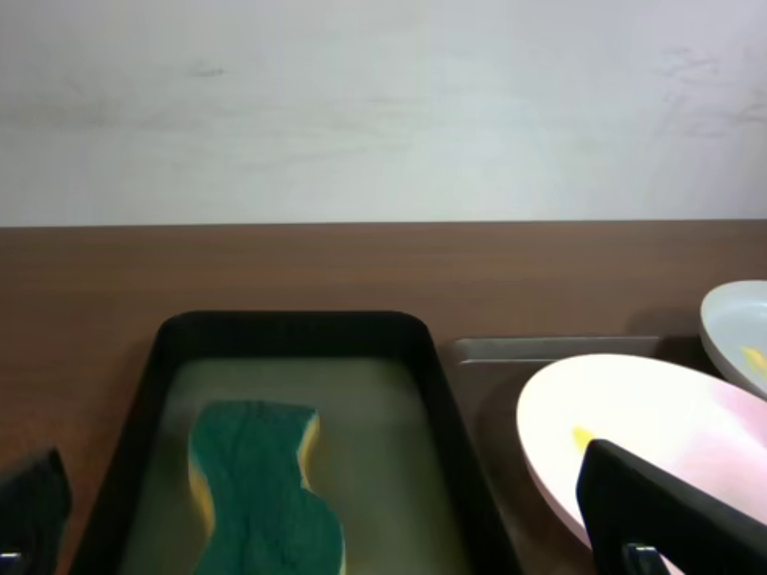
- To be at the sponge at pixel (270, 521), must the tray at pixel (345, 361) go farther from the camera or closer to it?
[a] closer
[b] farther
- a
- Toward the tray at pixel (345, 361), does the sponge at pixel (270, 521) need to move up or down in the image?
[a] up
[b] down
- a
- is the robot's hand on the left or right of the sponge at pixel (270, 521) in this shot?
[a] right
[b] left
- a
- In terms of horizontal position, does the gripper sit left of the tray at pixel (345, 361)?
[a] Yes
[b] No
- a
